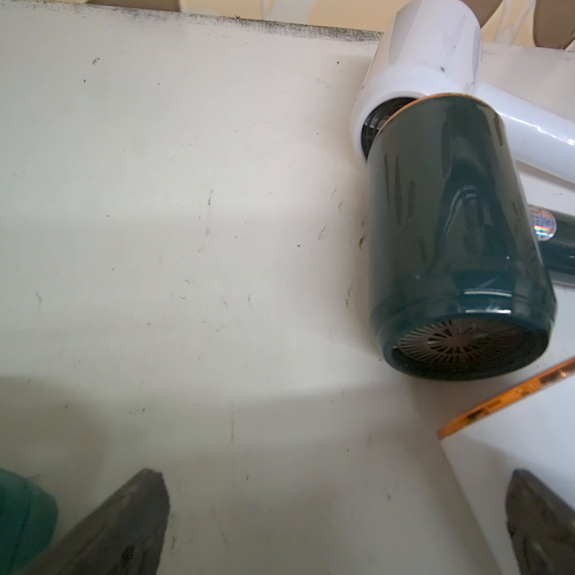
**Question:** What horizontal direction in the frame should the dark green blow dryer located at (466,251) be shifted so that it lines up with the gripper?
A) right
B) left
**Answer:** B)

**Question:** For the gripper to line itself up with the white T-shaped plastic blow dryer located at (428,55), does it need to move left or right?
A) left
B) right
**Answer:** B)

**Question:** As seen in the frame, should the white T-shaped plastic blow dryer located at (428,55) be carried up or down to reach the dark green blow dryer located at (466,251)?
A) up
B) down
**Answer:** B)

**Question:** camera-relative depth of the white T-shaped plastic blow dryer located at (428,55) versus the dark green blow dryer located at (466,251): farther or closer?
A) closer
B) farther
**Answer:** B)

